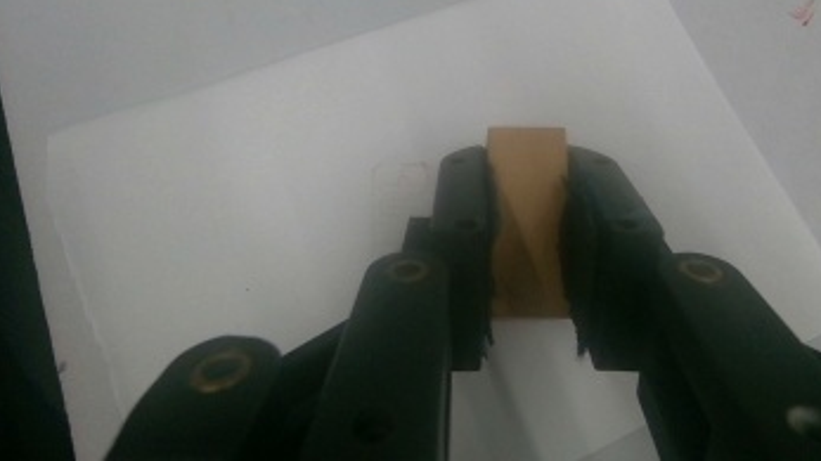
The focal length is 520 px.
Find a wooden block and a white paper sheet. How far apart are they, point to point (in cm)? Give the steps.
Wooden block: at (526, 150), depth ≈ 9.5 cm
White paper sheet: at (237, 190), depth ≈ 11.4 cm
Gap in the image plane ≈ 6.3 cm
Depth gap = 11.4 − 9.5 = 1.9 cm
Total distance = √(gap in the image plane² + depth gap²) = √(6.3² + 1.9²) = 6.6 cm
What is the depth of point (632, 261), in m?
0.074
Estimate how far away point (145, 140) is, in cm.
11.5
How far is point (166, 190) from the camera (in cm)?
11.2
